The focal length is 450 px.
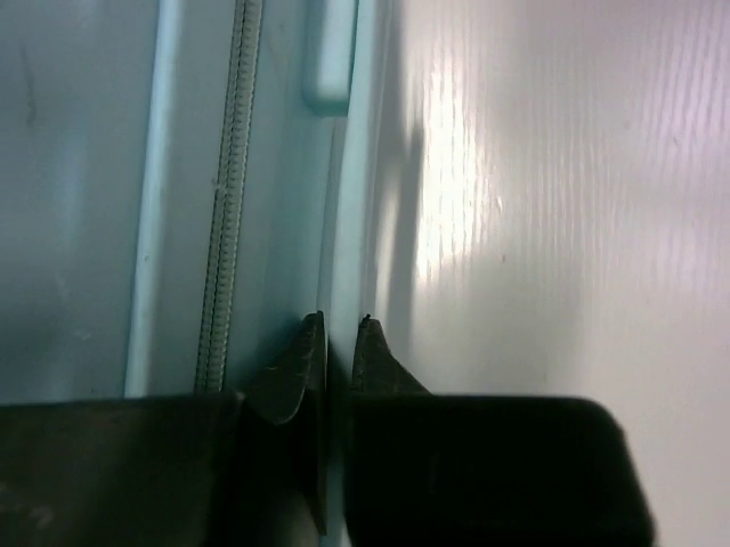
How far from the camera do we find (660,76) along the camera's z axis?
17.9 cm

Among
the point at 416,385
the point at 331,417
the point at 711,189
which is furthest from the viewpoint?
the point at 711,189

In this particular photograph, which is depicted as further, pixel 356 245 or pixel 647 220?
pixel 647 220

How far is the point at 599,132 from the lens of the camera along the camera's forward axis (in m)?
0.185

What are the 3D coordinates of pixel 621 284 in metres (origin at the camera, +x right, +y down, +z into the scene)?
(0.104, 0.004, 0.184)

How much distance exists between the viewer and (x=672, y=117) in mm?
178

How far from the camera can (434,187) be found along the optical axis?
200 millimetres

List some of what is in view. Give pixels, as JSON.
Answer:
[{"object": "zipper", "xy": [228, 194]}]

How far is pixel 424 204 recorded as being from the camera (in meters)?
0.201

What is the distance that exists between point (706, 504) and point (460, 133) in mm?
183

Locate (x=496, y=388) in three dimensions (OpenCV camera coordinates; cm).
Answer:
(5.6, 5.0, 19.6)

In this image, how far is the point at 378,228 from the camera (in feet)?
0.658

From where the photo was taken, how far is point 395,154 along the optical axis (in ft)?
0.662

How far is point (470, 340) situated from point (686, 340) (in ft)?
0.281

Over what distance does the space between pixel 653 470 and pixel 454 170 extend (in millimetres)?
150

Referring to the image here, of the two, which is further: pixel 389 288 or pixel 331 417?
pixel 389 288

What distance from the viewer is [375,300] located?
7.88 inches

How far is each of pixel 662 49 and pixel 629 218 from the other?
0.069m
